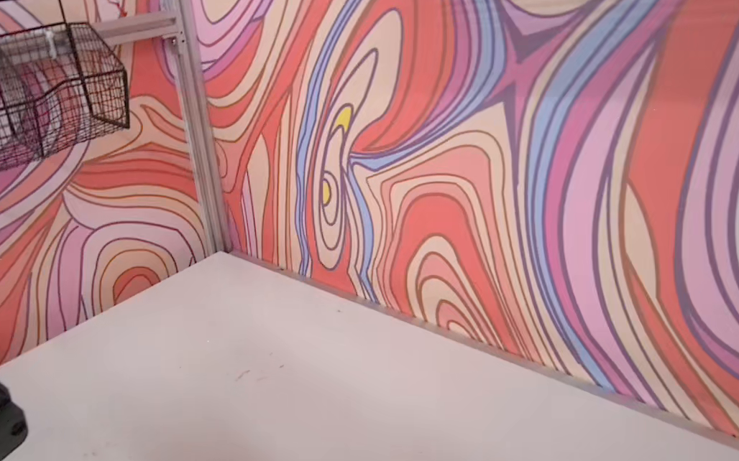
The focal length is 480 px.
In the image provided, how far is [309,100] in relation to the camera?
0.707 m

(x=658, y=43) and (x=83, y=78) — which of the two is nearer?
(x=658, y=43)

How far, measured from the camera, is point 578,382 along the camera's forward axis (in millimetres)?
573

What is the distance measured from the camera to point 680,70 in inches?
18.73

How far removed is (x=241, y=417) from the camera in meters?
0.496

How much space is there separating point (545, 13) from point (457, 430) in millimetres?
372

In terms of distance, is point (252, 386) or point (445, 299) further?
point (445, 299)

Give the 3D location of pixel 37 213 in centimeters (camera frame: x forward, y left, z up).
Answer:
(64.3, 49.9, 2.9)

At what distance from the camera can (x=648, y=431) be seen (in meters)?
0.496

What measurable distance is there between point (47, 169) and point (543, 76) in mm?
646

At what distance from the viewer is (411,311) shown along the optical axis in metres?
0.702

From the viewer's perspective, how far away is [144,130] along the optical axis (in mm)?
771

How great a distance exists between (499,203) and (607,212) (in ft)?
0.328

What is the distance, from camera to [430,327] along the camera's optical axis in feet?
2.221

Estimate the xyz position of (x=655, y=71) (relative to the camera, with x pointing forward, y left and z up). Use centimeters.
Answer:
(48.5, -22.2, 11.6)

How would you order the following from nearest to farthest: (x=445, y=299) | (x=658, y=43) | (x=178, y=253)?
(x=658, y=43) → (x=445, y=299) → (x=178, y=253)

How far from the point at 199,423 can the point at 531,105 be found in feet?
1.504

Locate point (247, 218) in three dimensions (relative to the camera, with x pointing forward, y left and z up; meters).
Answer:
(0.865, 0.226, 0.019)

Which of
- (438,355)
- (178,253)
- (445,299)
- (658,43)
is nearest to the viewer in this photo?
(658,43)

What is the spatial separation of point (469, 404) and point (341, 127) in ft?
1.218

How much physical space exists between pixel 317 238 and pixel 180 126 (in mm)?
314

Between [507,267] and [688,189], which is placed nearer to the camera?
[688,189]

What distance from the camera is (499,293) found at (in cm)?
61.9
